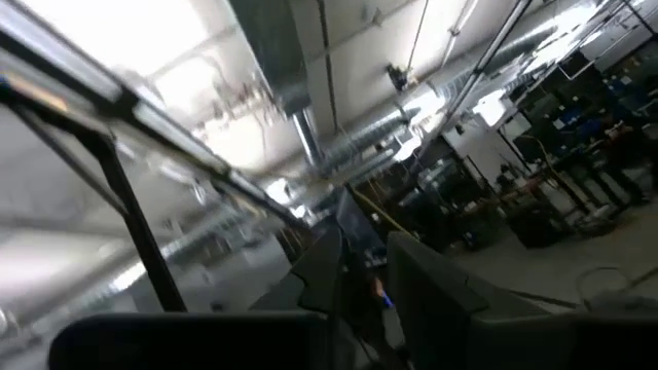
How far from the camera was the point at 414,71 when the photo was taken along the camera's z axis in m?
4.333

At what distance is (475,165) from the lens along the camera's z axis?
5.308 m

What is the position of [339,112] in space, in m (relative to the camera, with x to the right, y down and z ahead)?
(0.162, -0.951, 4.191)

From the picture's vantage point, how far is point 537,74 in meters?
5.121

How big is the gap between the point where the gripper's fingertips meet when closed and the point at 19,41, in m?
1.441

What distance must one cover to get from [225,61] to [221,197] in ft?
6.869

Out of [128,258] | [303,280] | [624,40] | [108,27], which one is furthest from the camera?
[624,40]

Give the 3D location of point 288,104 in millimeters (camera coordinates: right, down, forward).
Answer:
(-340, -743, 2953)

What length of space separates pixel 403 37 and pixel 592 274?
301.8cm

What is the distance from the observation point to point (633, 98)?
177.07 inches

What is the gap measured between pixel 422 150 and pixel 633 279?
322.6 centimetres

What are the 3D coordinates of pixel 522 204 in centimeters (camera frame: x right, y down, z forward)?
(294.3, 23.6, 498.0)

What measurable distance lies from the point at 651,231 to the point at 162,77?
15.610ft

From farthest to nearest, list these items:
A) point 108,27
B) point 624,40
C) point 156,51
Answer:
point 624,40
point 156,51
point 108,27

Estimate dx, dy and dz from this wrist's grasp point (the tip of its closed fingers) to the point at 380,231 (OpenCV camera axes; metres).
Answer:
(0.182, 0.136, 1.082)

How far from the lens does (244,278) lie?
4.759 metres

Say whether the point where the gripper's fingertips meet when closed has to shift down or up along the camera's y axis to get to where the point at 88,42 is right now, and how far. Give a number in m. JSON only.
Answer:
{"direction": "up", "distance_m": 0.846}

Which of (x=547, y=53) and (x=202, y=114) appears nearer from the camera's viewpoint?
(x=202, y=114)

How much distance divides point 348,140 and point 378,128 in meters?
0.540

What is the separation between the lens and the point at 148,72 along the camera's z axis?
225.3cm

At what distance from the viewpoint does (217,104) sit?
2880 mm

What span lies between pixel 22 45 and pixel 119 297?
350.7 cm

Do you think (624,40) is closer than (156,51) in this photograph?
No

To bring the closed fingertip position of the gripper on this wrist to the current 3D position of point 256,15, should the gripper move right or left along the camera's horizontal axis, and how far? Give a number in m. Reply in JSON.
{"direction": "left", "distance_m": 0.424}

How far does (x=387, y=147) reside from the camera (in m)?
5.285

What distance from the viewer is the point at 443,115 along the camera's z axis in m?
5.241

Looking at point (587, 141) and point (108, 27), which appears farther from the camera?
point (587, 141)
